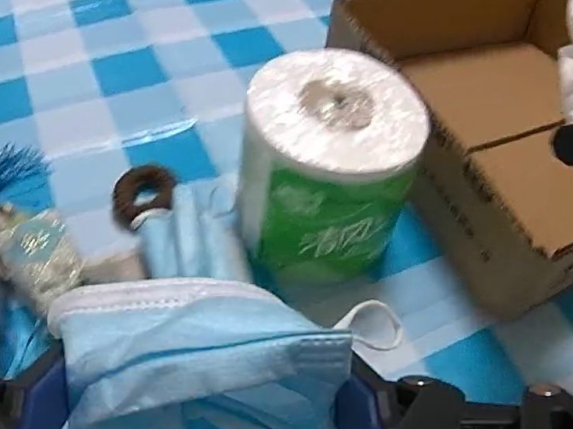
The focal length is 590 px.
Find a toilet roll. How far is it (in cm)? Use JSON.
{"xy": [337, 127], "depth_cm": 28.5}
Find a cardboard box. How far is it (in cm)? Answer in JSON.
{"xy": [551, 205], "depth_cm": 36.8}
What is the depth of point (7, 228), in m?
0.339
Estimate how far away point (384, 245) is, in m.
0.336
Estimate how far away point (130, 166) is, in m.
0.406
